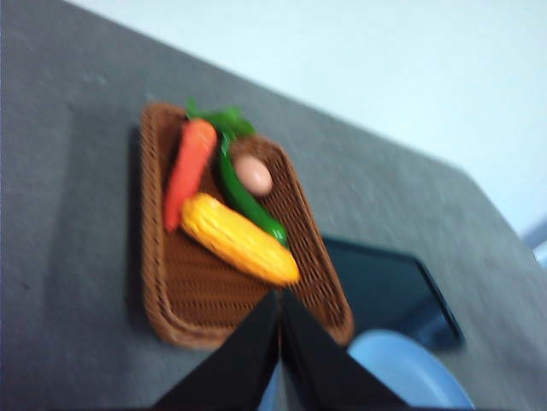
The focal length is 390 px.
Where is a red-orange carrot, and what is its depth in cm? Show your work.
Location: (189, 167)
Edge pixels: (171, 172), (200, 179)
Size in pixels = sqrt((200 - 171)^2 + (179 - 172)^2) = 30 px
True size: about 3.1 cm
Depth = focal length * true size / size in pixels = 390 * 3.1 / 30 = 40.3 cm
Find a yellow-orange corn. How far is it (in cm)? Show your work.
Location: (240, 239)
Edge pixels: (183, 205), (298, 281)
Size in pixels = sqrt((298 - 183)^2 + (281 - 205)^2) = 138 px
True size: about 14.1 cm
Depth = focal length * true size / size in pixels = 390 * 14.1 / 138 = 39.8 cm
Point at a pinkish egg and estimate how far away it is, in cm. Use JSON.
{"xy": [254, 175], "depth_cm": 48.3}
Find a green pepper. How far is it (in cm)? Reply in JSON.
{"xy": [244, 197], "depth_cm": 45.7}
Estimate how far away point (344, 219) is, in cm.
62.1
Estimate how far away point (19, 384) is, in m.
0.253
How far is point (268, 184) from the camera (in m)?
0.492
